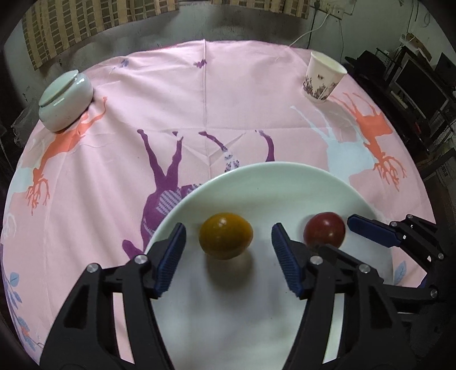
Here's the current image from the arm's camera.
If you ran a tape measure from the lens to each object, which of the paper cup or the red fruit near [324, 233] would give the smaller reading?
the red fruit
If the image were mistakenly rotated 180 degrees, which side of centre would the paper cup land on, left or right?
left
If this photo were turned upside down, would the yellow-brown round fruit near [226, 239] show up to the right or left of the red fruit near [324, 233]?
right
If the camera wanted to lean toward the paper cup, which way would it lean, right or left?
right
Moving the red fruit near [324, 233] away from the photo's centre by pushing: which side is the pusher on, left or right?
left
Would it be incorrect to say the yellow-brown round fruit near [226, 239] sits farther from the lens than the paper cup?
yes
